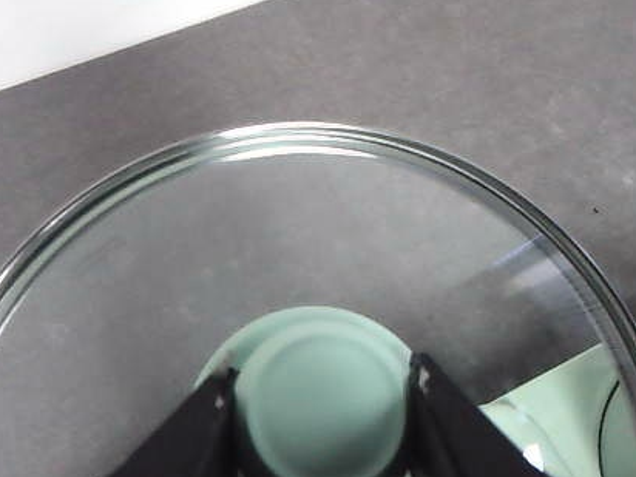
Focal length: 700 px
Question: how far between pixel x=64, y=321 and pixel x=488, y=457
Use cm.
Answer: about 36.7 cm

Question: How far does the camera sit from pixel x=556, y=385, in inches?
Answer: about 14.8 in

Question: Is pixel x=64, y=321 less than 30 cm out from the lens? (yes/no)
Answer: no

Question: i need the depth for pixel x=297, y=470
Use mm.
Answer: about 103 mm

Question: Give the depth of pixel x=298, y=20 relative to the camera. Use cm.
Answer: about 57.8 cm

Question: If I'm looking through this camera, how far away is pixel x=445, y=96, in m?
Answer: about 0.538 m

